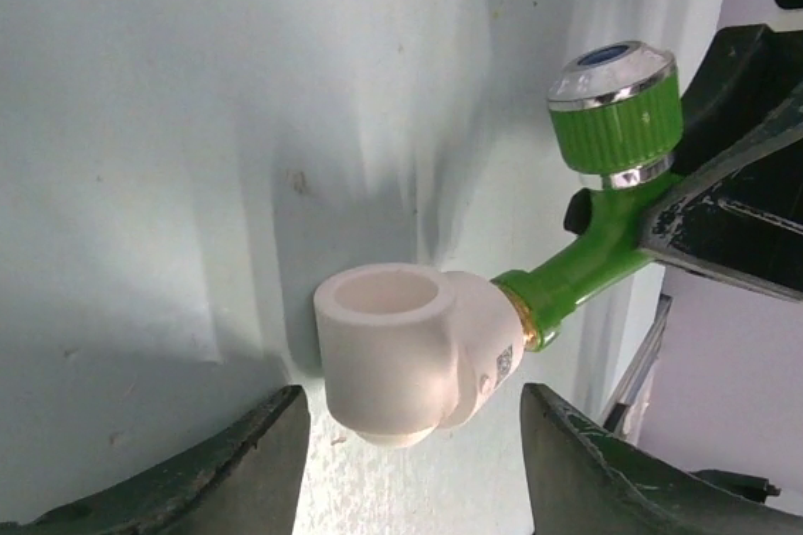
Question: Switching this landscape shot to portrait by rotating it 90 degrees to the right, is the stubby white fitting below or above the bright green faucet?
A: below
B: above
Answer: B

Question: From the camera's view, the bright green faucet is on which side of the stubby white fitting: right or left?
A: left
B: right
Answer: B

